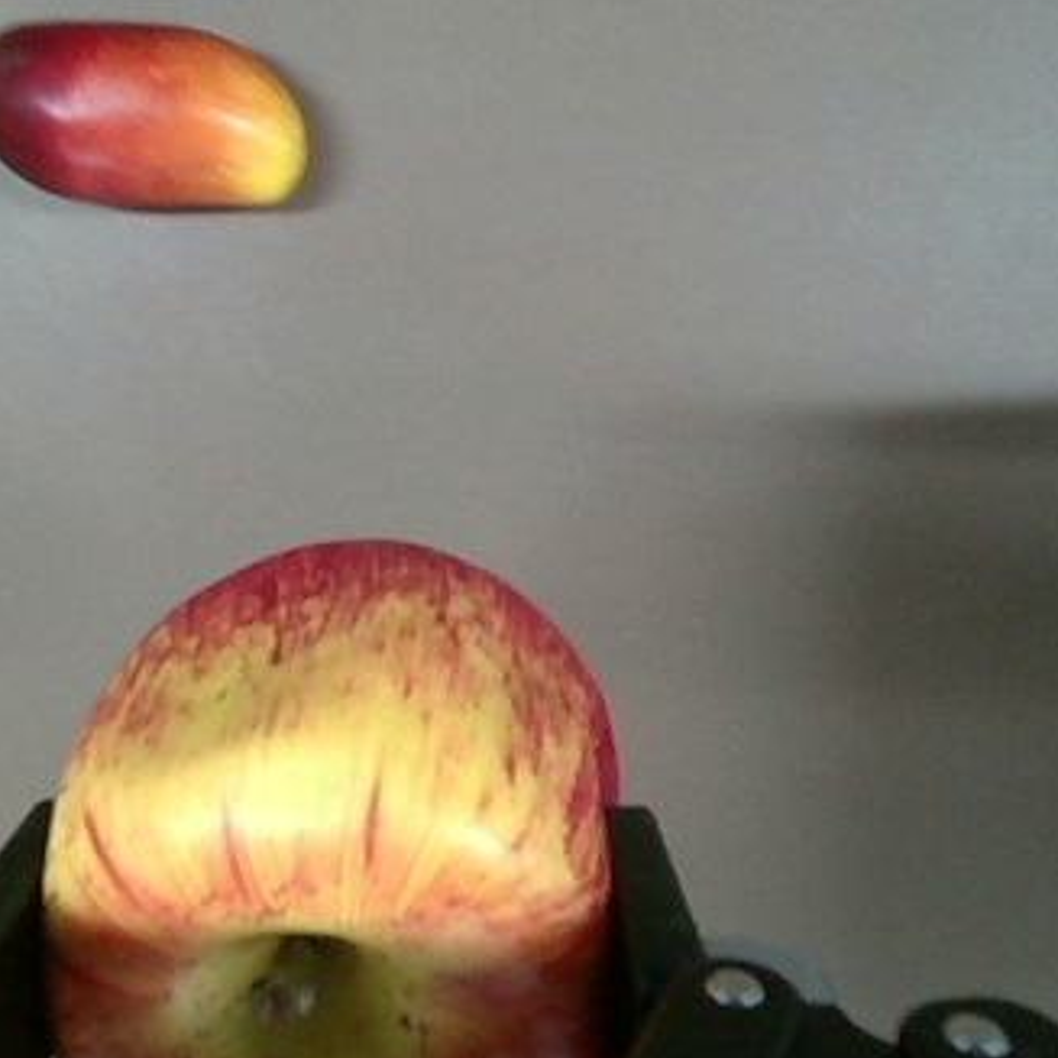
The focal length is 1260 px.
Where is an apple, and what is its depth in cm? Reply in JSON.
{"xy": [325, 891], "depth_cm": 12.3}
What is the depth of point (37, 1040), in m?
0.138
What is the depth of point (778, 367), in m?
0.485
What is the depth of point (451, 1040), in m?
0.128
